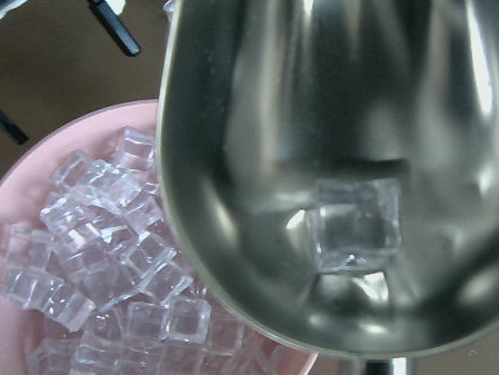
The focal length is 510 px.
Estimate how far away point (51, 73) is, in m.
0.397
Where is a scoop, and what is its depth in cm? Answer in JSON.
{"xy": [448, 86], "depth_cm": 14.0}
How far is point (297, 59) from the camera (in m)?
0.138
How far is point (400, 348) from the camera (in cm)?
11.5
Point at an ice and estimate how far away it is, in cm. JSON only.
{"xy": [353, 223], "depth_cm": 13.2}
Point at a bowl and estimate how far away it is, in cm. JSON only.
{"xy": [1, 328], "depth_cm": 28.1}
